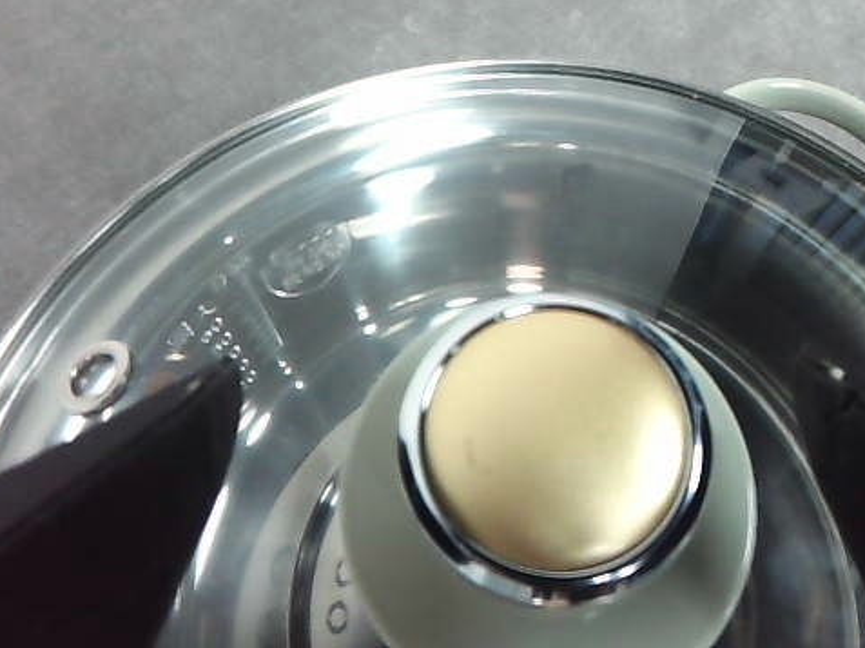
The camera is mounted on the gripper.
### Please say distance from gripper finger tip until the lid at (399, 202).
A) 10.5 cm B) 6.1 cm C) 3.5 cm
A) 10.5 cm

